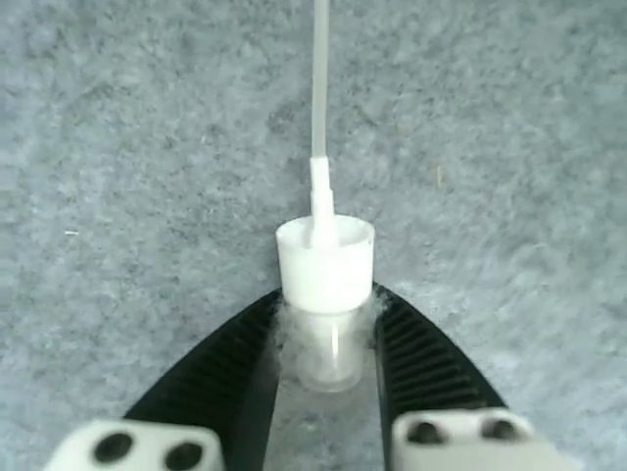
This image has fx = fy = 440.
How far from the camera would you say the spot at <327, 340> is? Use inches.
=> 4.3 inches
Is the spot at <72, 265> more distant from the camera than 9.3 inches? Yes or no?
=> No
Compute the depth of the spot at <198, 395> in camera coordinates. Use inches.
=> 3.5 inches
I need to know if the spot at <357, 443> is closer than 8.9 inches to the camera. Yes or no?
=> Yes
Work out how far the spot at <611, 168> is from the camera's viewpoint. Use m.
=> 0.109 metres
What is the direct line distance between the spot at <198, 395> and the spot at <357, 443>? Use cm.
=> 6.8 centimetres
